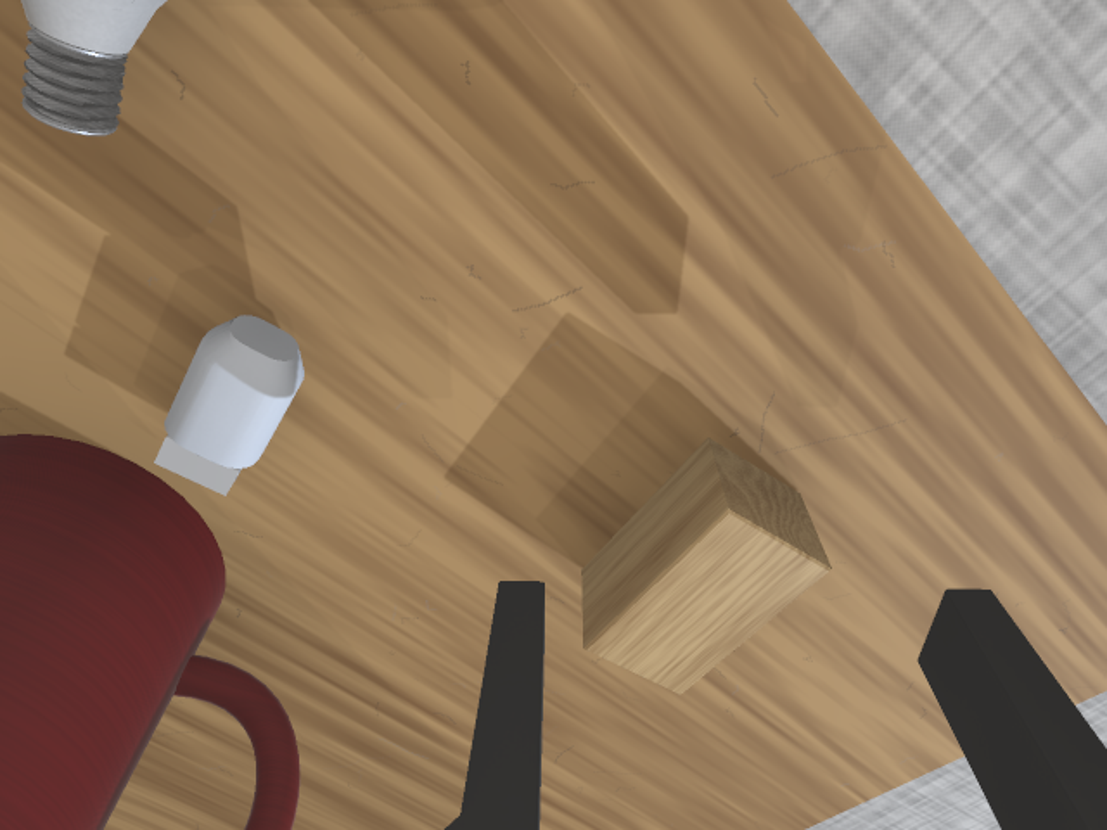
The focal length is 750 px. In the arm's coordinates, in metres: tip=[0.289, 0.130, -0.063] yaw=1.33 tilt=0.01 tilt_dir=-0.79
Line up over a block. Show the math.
Block: pixel (699, 569)
Spot straight below the gripper: (720, 555)
Offset right in the picture ≈ -0.004 m
Offset up in the picture ≈ -0.005 m
Picture right, in the arm's axes = (cos(yaw), sin(yaw)) = (cos(1.33), sin(1.33)) = (0.238, 0.971)
Picture up, in the arm's axes = (-sin(yaw), cos(yaw)) = (-0.971, 0.238)
Move = offset right × picture right + offset up × picture up = -0.004 × (0.238, 0.971) + (-0.005) × (-0.971, 0.238) = (0.004, -0.005) m
Goal = tip + move = (0.289, 0.130) + (0.004, -0.005) = (0.293, 0.125) m
Length of the move = √(0.004² + (-0.005)²) = 0.006 m
Lined up before moving (within 0.02 m)? 0.006 < 0.02, so yes
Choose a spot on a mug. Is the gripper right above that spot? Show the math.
Mug: pixel (109, 637)
Spot straight below the gripper: (720, 555)
Offset right in the picture ≈ -0.124 m
Offset up in the picture ≈ -0.013 m
Picture right, in the arm's axes = (cos(yaw), sin(yaw)) = (cos(1.33), sin(1.33)) = (0.238, 0.971)
Picture up, in the arm's axes = (-sin(yaw), cos(yaw)) = (-0.971, 0.238)
Move = offset right × picture right + offset up × picture up = -0.124 × (0.238, 0.971) + (-0.013) × (-0.971, 0.238) = (-0.017, -0.123) m
Goal = tip + move = (0.289, 0.130) + (-0.017, -0.123) = (0.272, 0.007) m
Length of the move = √((-0.017)² + (-0.123)²) = 0.124 m
Lined up (within 0.02 m)? 0.124 ≥ 0.02, so no
